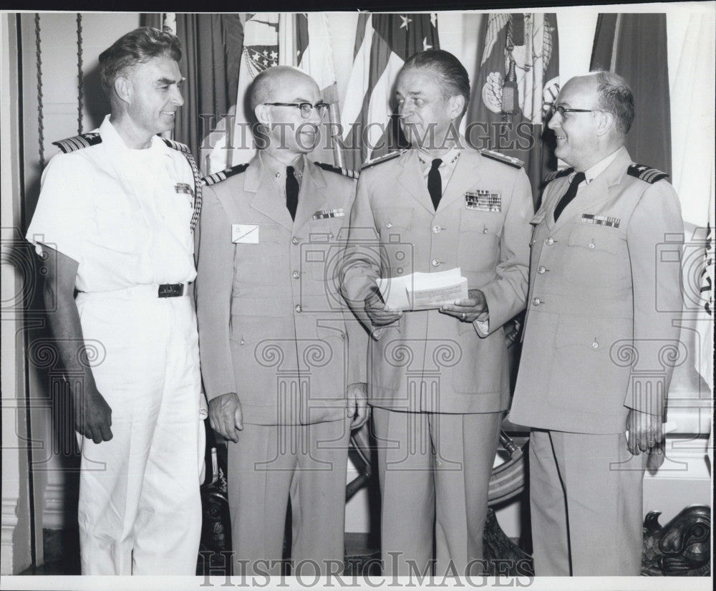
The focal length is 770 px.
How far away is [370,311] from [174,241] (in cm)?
75

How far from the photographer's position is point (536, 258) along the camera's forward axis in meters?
2.74

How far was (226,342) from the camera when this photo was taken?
279cm

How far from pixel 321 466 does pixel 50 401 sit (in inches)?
41.6

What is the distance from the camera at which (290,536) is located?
2.97 meters

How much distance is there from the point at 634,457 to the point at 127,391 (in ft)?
6.06

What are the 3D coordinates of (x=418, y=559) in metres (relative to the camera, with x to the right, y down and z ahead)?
(0.22, 0.96, 2.81)

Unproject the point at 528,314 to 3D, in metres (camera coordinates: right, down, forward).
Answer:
(0.61, 0.07, 2.77)

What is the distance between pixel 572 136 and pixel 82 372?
6.49 ft

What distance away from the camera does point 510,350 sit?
9.61ft

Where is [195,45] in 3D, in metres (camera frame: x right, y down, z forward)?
(-0.61, -0.94, 2.89)

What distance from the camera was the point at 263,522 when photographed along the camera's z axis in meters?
2.80

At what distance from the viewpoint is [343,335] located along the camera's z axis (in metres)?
2.86

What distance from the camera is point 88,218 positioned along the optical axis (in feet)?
8.98

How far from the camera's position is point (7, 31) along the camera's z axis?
2898 millimetres

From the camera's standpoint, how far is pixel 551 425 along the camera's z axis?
271 centimetres

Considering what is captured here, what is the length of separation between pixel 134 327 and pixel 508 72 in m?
1.67

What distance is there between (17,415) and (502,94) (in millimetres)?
2213
